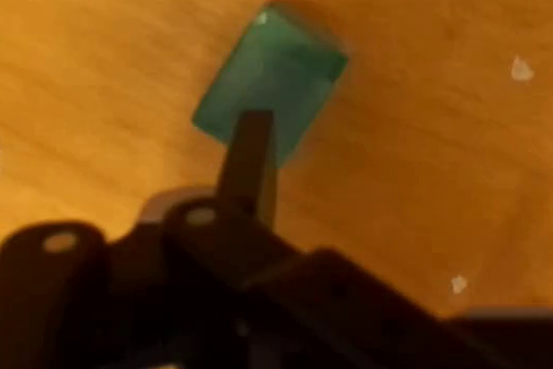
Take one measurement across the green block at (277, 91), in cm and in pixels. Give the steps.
Real size ≈ 2.9 cm
Edge pixels: (226, 60), (317, 116)
Apparent size = sqrt((317 - 226)^2 + (116 - 60)^2) = 107 px
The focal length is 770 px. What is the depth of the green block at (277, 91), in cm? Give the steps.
Depth = focal length * real size / apparent size = 770 * 2.9 / 107 = 20.9 cm
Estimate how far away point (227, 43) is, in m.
0.240
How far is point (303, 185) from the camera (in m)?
0.245
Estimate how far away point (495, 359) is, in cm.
7.6
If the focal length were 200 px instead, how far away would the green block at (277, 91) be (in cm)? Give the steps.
Depth = focal length * real size / apparent size = 200 * 2.9 / 107 = 5.4 cm
